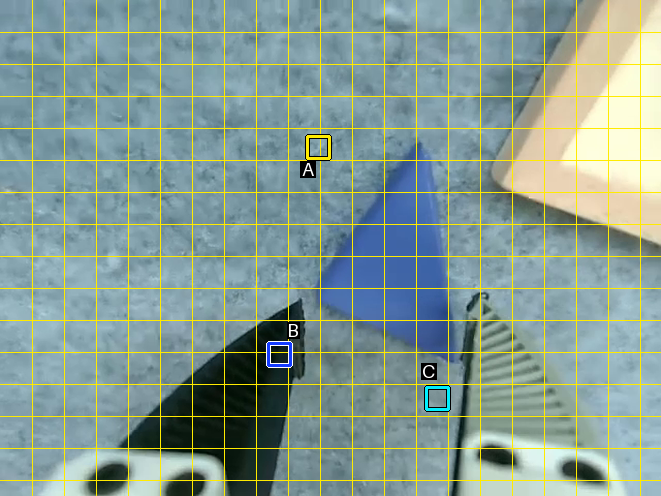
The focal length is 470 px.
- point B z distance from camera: 10.8 cm
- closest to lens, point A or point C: Point A
